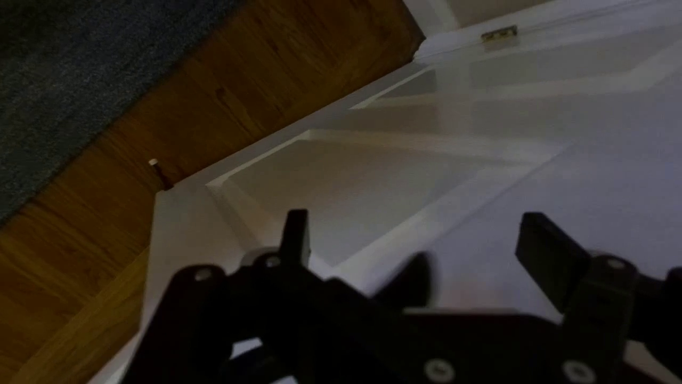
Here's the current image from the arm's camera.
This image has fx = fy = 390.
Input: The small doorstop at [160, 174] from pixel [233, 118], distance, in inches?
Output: 8.8 inches
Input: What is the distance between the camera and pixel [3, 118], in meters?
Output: 0.802 meters
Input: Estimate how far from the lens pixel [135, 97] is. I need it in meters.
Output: 0.899 meters
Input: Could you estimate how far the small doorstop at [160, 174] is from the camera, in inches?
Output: 37.2 inches
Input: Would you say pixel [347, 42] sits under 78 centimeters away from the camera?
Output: nope
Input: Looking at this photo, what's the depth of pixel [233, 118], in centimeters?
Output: 100.4 centimeters
